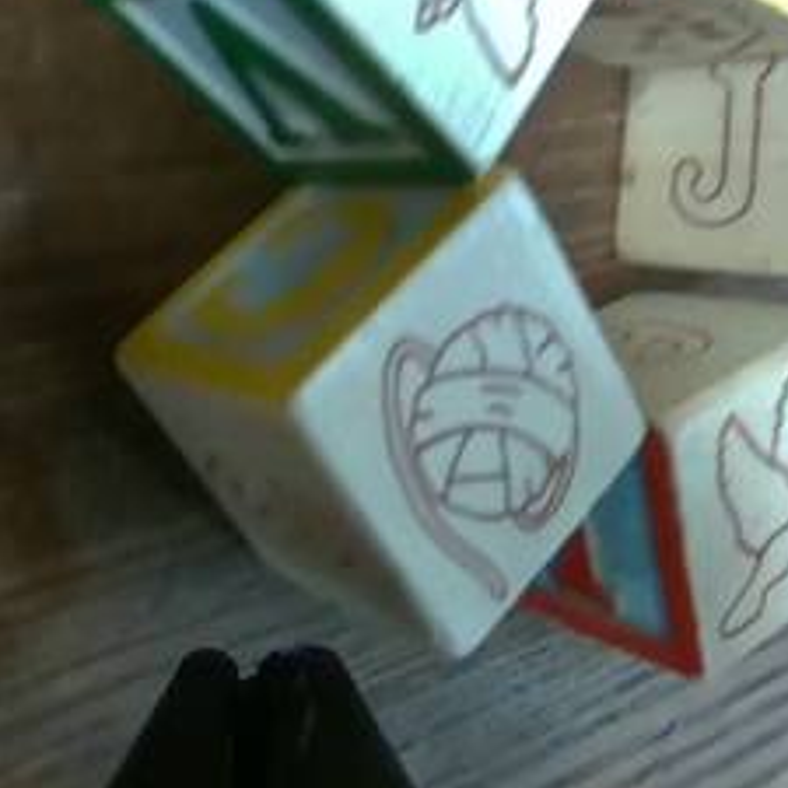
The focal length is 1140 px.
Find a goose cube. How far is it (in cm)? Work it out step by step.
Position in the image: (730, 534)
Opposite edges: (674, 667), (768, 305)
Size in the image = sqrt((768 - 674)**2 + (667 - 305)**2) = 374 px
True size ~ 3.9 cm
Distance = focal length * true size / size in the image = 1140 * 3.9 / 374 = 11.9 cm
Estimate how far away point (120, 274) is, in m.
0.106
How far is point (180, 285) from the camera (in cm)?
10.9
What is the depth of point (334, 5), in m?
0.080
